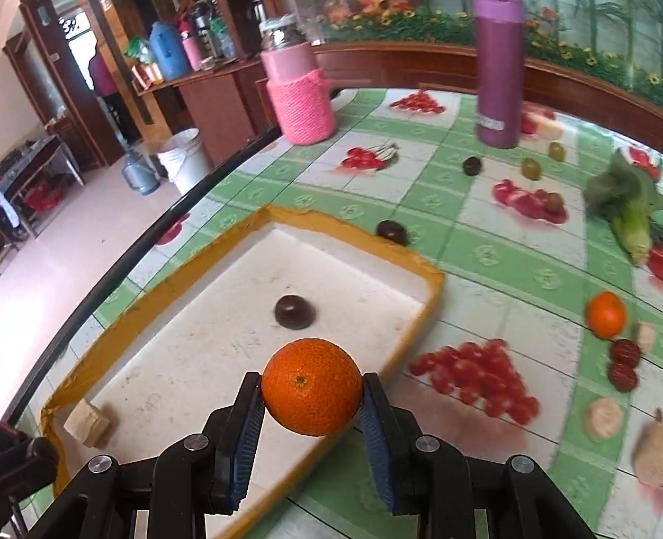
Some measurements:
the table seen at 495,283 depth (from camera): 23.6 centimeters
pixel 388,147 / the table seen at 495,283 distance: 23.9 centimeters
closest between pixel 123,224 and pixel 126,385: pixel 126,385
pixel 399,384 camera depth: 19.8 centimeters
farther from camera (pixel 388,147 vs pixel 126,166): pixel 126,166
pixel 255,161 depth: 42.8 centimeters
